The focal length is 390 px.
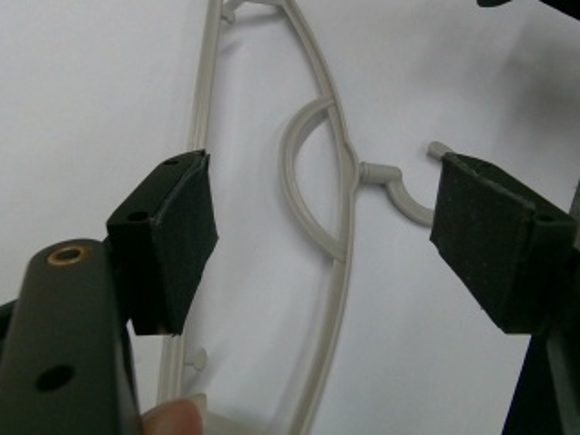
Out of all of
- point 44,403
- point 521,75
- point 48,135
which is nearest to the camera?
point 44,403

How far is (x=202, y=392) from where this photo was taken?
0.189m

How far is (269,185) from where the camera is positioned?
0.247m

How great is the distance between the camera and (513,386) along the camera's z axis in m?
0.213

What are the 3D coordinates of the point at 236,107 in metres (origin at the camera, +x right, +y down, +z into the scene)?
(-0.036, -0.075, 0.271)

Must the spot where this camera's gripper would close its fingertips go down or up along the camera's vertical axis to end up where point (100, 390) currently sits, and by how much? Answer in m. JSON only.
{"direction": "down", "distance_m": 0.026}

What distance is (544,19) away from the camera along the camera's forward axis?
1.218ft

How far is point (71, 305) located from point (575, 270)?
0.299ft

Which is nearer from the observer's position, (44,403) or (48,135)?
(44,403)

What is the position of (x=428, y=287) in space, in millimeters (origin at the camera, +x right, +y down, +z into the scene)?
(83, 42, 233)

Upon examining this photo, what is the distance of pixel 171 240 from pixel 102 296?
2.2 centimetres

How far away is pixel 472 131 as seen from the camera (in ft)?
0.961

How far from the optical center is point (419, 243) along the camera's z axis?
245 mm

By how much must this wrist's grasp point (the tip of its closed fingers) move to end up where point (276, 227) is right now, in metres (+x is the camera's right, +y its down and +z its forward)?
(-0.016, 0.011, 0.128)

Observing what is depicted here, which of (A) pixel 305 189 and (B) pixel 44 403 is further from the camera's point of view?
(A) pixel 305 189

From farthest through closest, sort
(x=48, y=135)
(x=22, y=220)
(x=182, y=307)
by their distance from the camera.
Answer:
(x=48, y=135) → (x=22, y=220) → (x=182, y=307)

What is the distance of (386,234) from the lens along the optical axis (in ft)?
0.801

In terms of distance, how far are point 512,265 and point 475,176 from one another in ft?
0.080

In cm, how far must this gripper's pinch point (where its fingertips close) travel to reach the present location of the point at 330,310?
12.3

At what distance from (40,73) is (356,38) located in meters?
0.231

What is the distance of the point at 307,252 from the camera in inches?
9.11

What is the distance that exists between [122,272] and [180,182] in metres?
0.025

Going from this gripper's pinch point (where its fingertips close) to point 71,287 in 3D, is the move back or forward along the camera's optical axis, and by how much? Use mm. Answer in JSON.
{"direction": "back", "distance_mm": 39}

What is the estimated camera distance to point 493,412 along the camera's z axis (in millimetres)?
205

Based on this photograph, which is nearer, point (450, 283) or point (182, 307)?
point (182, 307)

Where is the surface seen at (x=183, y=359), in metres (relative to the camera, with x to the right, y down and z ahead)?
(-0.052, 0.070, 0.196)

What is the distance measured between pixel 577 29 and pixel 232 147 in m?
0.361
